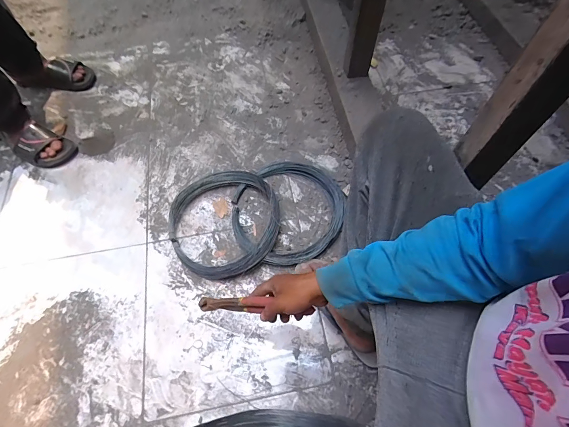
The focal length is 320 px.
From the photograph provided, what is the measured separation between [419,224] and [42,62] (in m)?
1.188

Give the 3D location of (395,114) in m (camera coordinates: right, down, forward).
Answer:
(0.155, -0.139, 0.444)

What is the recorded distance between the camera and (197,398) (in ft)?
2.143

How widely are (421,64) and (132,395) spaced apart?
4.245 ft

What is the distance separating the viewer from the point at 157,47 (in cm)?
113.2

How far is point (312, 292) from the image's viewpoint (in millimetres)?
450

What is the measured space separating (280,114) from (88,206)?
61.5 cm

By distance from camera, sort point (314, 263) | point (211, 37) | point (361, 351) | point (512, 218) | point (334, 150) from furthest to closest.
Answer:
1. point (211, 37)
2. point (334, 150)
3. point (314, 263)
4. point (361, 351)
5. point (512, 218)

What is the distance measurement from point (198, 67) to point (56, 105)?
0.468 meters

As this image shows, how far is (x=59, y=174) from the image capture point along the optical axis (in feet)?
2.975

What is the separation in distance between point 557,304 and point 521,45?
4.130 feet

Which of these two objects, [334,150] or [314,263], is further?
[334,150]

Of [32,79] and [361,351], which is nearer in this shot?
[361,351]

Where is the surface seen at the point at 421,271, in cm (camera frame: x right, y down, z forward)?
(17.5, 7.3, 40.6)

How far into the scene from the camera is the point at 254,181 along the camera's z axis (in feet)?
2.862

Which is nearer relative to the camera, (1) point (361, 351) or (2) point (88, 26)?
(1) point (361, 351)

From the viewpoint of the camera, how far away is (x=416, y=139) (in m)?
0.438

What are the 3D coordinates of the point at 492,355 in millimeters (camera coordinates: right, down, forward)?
(214, 146, 328)

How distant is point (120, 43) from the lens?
3.829ft

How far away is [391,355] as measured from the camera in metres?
0.413

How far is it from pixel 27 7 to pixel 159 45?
631 mm

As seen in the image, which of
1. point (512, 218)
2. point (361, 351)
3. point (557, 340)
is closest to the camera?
point (557, 340)

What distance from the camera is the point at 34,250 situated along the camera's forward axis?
800 millimetres
